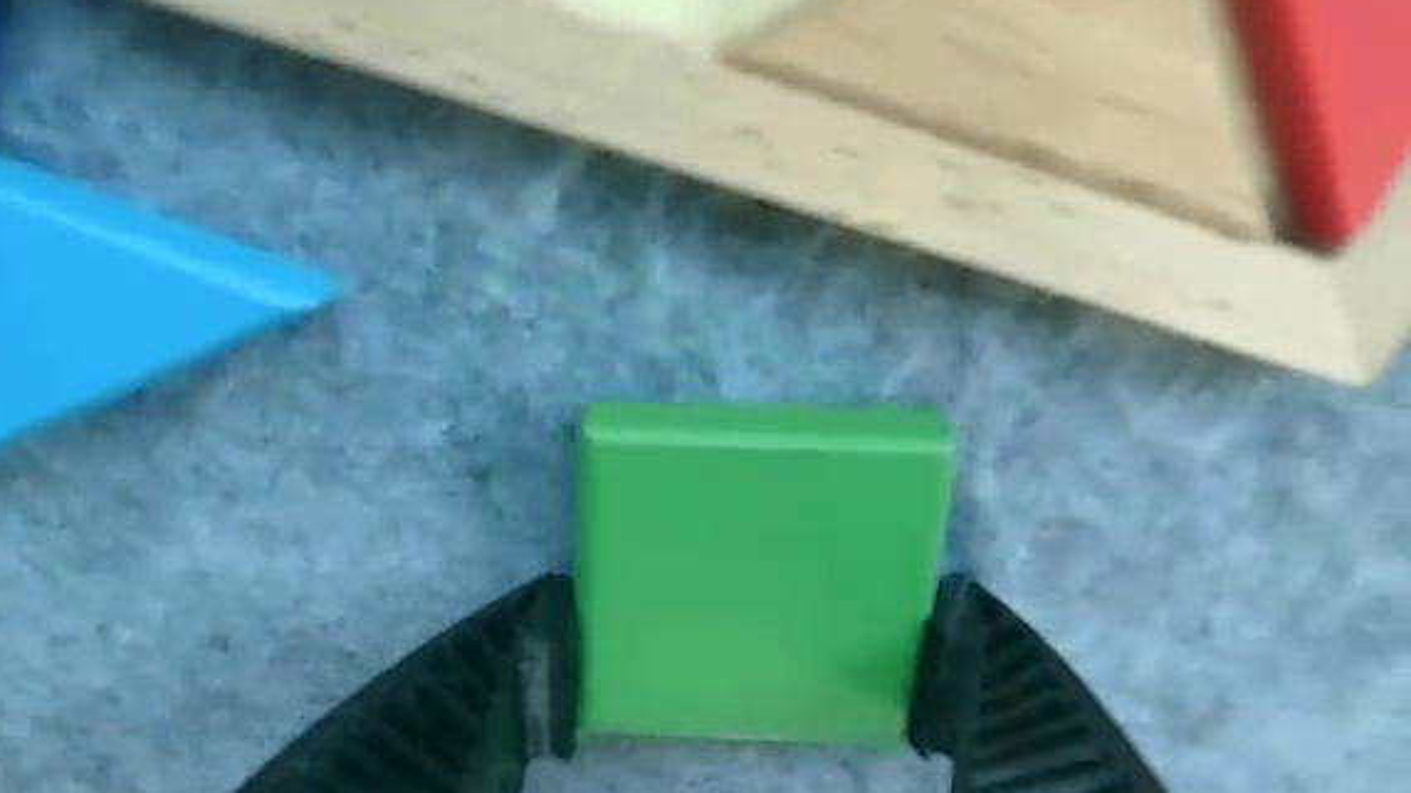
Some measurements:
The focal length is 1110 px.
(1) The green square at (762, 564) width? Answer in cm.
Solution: roughly 3.4 centimeters
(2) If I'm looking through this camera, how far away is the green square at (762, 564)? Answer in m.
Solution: roughly 0.105 meters
